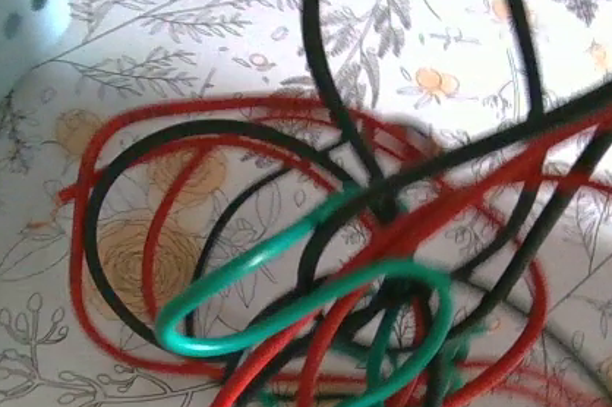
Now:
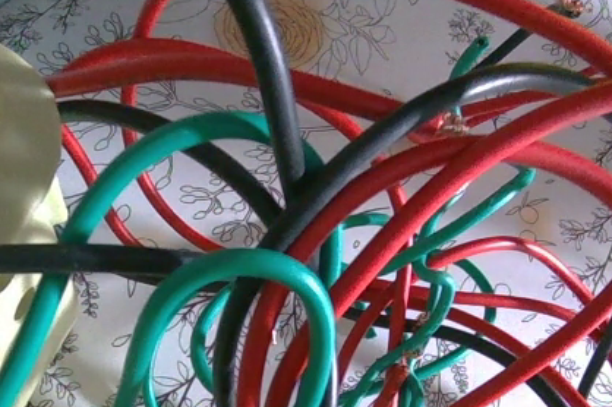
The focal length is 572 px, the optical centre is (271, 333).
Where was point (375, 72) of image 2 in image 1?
[262, 301]
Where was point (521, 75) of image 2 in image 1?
moved
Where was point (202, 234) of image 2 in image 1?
out of view
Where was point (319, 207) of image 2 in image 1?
moved
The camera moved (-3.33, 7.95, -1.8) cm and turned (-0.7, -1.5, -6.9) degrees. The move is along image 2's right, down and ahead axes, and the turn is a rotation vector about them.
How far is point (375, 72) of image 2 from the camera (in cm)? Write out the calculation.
Same point in image 1: (262, 301)
Lens distortion: small
With the camera's turn undone = (262, 301) rotated by (0.7, 1.5, 6.9) degrees = (281, 294)
Shift in y = 294 - 72 = 222 px
Pixels from centre = 294 - 333 = -39 px
Depth = (focal length * move down - pixels from centre * move ahead) / shift = (572 * 7.95 - (-39) * (-1.8)) / 222 = (4547.4 - 70.2) / 222 = 4477.2 / 222 = 20.2 cm
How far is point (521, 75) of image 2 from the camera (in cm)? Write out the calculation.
Same point in image 1: it moved, so can't triangulate
Estimated depth: about 7.1 cm
